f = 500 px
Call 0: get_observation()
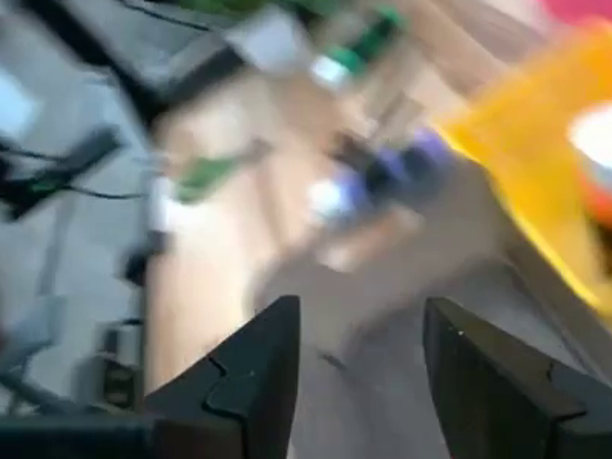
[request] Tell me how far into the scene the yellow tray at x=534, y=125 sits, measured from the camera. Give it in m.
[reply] about 0.315 m
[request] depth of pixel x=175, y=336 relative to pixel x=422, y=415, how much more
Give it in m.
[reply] about 0.146 m
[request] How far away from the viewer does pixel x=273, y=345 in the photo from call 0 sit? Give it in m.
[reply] about 0.079 m
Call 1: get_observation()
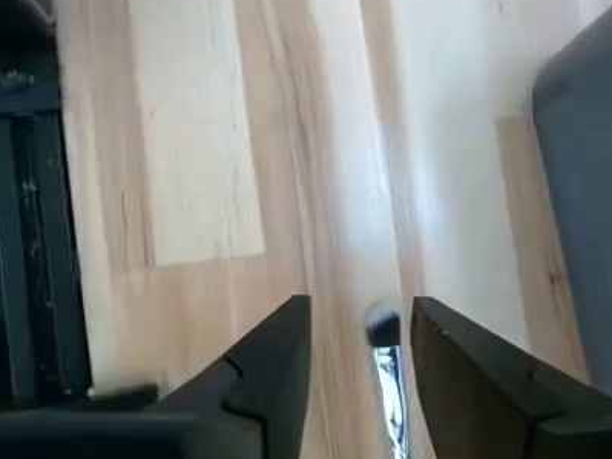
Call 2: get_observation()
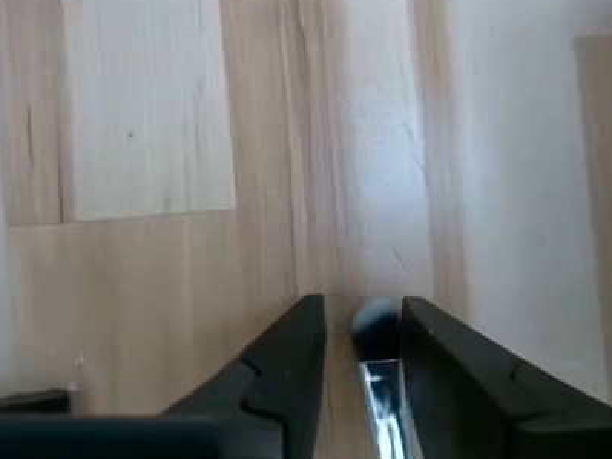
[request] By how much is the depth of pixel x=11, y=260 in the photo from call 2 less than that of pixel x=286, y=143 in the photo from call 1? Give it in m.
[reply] 0.064 m
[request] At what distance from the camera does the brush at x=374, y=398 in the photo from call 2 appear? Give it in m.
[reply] about 0.106 m
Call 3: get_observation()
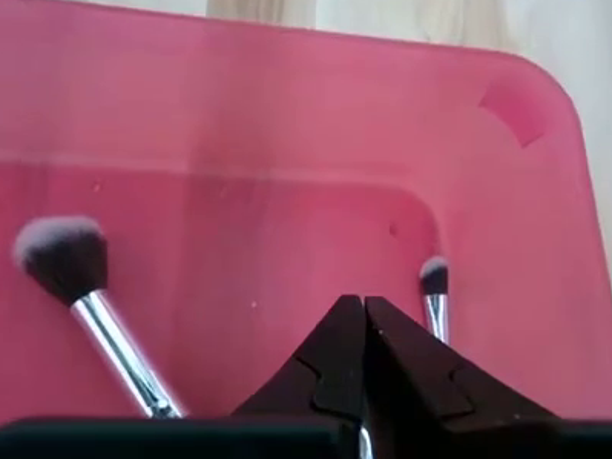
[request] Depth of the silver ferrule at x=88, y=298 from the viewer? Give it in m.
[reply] about 0.144 m
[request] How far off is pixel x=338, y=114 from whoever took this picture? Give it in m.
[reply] about 0.151 m
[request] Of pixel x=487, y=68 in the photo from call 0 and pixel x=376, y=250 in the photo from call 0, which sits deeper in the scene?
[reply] pixel x=487, y=68 in the photo from call 0
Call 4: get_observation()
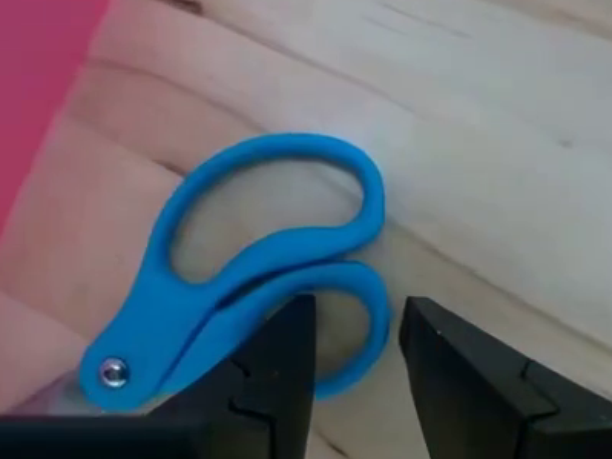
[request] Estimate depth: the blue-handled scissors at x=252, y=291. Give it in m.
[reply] about 0.106 m
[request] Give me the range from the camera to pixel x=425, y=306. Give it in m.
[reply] about 0.097 m
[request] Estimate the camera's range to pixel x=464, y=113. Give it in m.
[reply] about 0.106 m
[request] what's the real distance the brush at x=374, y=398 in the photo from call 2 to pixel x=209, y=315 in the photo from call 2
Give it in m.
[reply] about 0.039 m
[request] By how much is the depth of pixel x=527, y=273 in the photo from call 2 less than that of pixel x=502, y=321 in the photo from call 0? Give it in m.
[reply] 0.162 m
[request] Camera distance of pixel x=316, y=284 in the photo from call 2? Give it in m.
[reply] about 0.105 m
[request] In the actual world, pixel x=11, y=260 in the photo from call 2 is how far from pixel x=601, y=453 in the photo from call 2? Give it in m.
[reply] about 0.098 m
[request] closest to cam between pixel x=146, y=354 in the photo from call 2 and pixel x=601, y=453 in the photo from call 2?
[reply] pixel x=601, y=453 in the photo from call 2
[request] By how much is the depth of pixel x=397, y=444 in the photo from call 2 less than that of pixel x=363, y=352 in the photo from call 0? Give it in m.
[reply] 0.204 m
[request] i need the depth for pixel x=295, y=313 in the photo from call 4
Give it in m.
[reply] about 0.094 m
